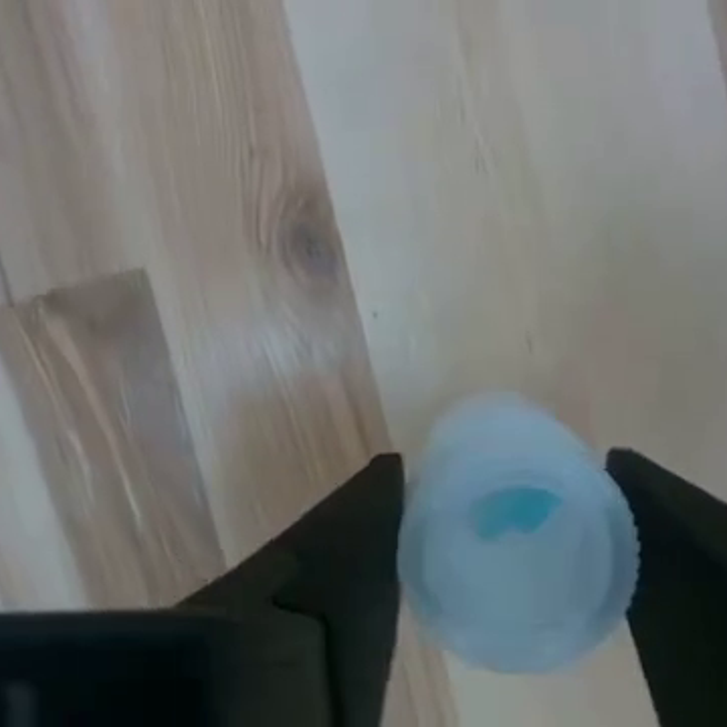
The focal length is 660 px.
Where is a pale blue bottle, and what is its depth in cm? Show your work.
Position in the image: (517, 530)
Edges: (426, 625), (594, 456)
Apparent size = √((594 - 426)² + (625 - 456)²) = 238 px
Real size ≈ 3.1 cm
Depth = focal length × real size / apparent size = 660 × 3.1 / 238 = 8.6 cm
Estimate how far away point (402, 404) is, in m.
0.145
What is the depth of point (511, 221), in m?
0.142
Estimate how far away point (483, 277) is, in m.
0.143
